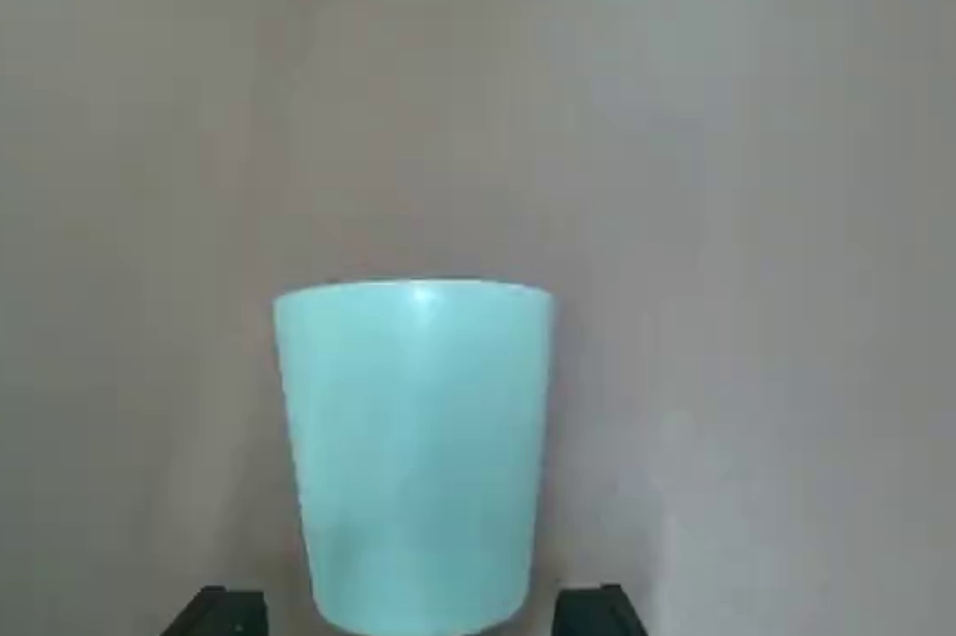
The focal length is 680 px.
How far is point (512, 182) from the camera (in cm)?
22.6
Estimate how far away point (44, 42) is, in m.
0.25
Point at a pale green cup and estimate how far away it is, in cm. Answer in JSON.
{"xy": [415, 381], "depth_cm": 15.1}
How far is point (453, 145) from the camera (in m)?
0.23
